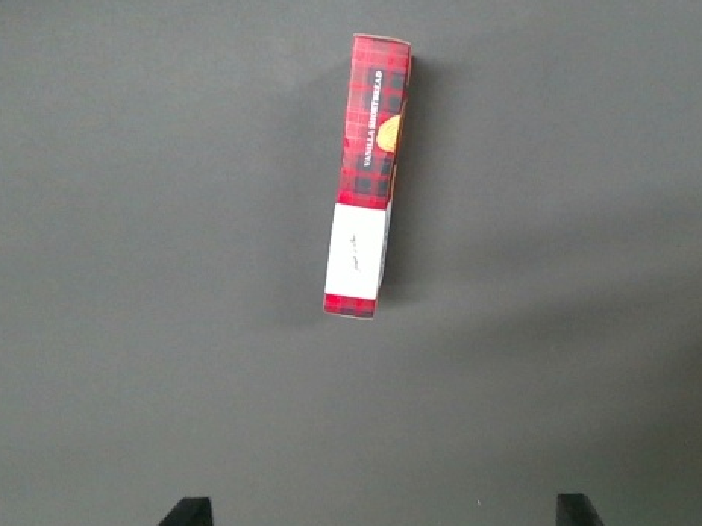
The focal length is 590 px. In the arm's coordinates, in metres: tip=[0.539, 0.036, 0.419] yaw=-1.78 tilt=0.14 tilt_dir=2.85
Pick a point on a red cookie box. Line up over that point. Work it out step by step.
Red cookie box: at (367, 176)
Where the gripper would land: (413, 234)
Offset right in the image ≈ -0.033 m
Offset up in the image ≈ 0.063 m
Image right, in the arm's axes = (cos(yaw), sin(yaw)) = (cos(-1.78), sin(-1.78)) = (-0.208, -0.978)
Image up, in the arm's axes = (-sin(yaw), cos(yaw)) = (0.978, -0.208)
Move = offset right × image right + offset up × image up = -0.033 × (-0.208, -0.978) + 0.063 × (0.978, -0.208) = (0.068, 0.019) m
Goal = tip + move = (0.539, 0.036) + (0.068, 0.019) = (0.607, 0.055) m
Length of the move = √(0.068² + 0.019²) = 0.071 m
Lined up before the move (within 0.02 m)? 0.071 ≥ 0.02, so no
